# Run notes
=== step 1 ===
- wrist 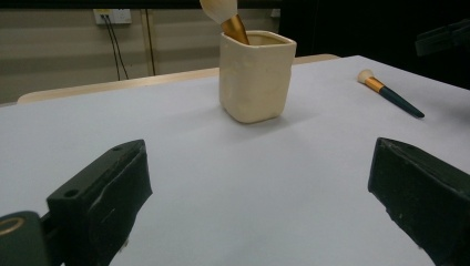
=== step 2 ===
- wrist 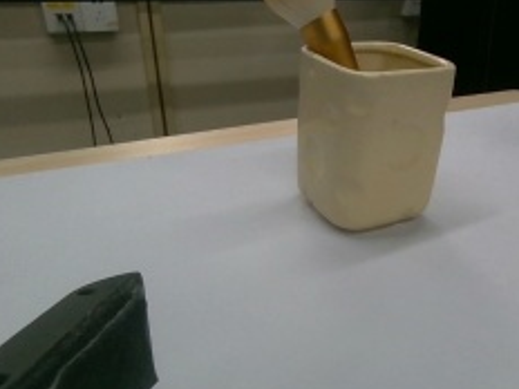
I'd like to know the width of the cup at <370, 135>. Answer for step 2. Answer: 96 mm
